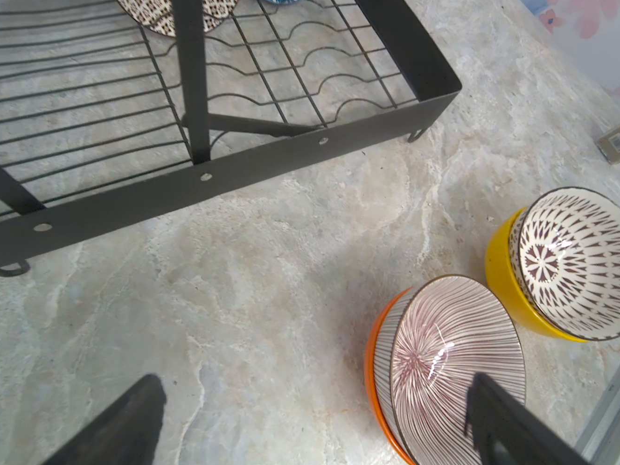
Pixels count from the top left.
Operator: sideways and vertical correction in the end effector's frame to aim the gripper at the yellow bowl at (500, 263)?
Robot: 16.0 centimetres right; 7.0 centimetres down
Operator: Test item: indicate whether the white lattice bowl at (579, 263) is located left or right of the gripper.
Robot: right
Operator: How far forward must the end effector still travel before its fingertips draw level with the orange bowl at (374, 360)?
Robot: 7.8 centimetres
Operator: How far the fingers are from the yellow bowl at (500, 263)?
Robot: 23.5 centimetres
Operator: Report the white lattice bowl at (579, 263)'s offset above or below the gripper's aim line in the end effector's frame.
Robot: 8.4 centimetres down
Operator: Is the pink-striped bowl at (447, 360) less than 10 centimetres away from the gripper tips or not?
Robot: nope
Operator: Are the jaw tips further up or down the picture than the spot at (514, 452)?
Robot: up
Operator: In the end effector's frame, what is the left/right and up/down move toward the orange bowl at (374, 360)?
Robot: 3.9 centimetres right; 8.4 centimetres down
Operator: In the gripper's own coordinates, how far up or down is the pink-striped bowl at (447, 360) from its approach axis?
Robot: 11.9 centimetres down
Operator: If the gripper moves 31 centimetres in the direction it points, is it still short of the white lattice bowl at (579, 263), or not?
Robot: nope
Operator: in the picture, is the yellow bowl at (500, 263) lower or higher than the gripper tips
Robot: higher
